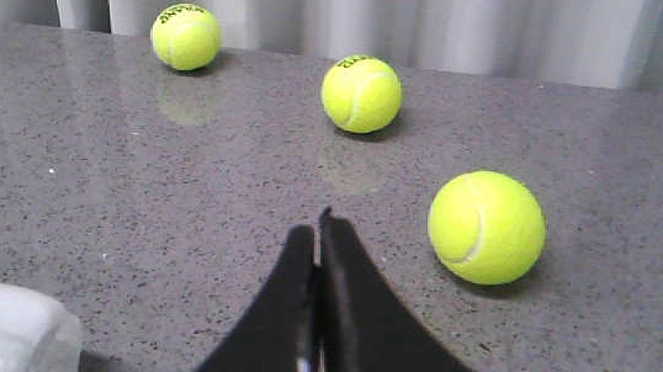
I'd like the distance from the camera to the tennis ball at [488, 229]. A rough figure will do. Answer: 34 centimeters.
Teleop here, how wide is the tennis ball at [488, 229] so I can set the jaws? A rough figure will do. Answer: 7 centimeters.
